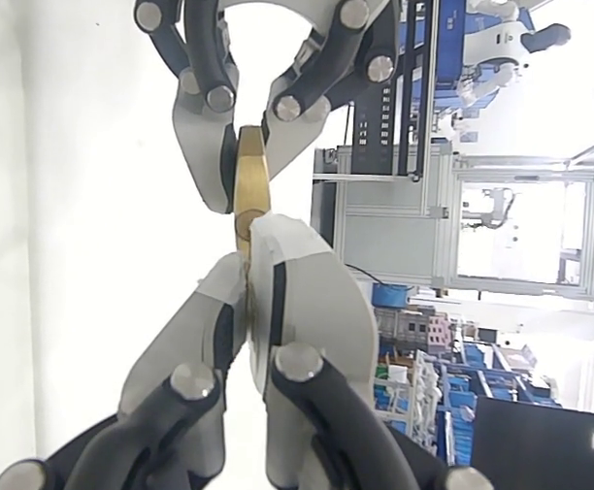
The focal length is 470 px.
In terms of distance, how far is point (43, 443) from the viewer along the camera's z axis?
0.205 metres

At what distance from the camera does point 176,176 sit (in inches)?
11.88

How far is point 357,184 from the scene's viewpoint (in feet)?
11.042

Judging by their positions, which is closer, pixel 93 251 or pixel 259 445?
pixel 93 251

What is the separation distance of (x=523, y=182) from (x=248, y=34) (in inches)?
122.84

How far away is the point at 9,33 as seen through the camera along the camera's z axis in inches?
6.78

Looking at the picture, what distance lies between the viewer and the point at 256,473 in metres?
0.513

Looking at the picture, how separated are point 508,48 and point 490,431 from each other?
258.6cm

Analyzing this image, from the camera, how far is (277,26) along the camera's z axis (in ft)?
1.620

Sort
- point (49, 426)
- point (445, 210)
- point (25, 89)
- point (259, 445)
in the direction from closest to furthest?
point (25, 89) → point (49, 426) → point (259, 445) → point (445, 210)

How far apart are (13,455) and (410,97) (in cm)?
287.4

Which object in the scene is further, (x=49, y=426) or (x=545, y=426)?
(x=545, y=426)

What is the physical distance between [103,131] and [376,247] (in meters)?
3.154

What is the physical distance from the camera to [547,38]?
3343 mm

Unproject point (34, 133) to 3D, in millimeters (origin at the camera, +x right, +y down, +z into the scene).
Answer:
(-113, -50, 189)

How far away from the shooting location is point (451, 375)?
5.261m

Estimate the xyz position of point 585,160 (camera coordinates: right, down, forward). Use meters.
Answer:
(1.826, -0.535, 3.138)
